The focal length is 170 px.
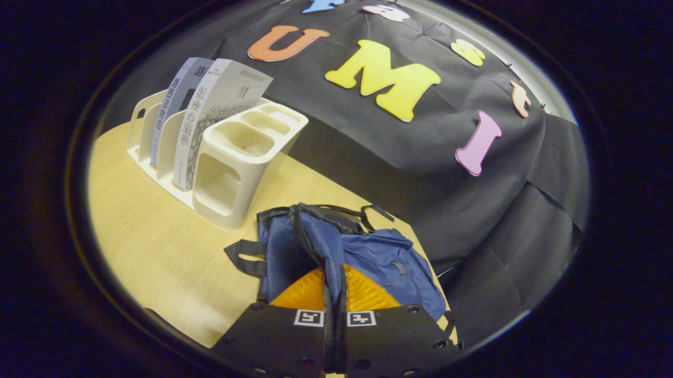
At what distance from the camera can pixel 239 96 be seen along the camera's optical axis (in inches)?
8.24

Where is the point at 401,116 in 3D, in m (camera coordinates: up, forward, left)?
(0.348, 0.494, -0.243)

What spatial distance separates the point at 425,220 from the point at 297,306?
0.719m

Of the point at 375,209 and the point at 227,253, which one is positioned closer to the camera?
the point at 227,253

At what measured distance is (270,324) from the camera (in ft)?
0.184

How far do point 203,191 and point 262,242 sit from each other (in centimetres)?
13.6

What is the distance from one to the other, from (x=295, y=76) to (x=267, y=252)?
25.97 inches

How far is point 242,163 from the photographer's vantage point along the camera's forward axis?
0.589ft

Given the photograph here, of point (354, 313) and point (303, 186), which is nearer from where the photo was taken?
point (354, 313)

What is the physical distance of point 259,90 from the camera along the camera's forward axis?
0.256 m

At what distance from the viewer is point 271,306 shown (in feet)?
0.233

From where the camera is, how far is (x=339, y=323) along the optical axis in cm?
6.6

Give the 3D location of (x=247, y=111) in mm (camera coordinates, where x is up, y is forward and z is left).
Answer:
(192, 243, 152)

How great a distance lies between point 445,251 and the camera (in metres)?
0.695

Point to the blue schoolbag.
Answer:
[363,258]

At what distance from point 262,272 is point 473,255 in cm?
91.3

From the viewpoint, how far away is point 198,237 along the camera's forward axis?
20.0cm

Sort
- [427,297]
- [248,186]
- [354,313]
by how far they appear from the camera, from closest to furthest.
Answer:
[354,313]
[248,186]
[427,297]
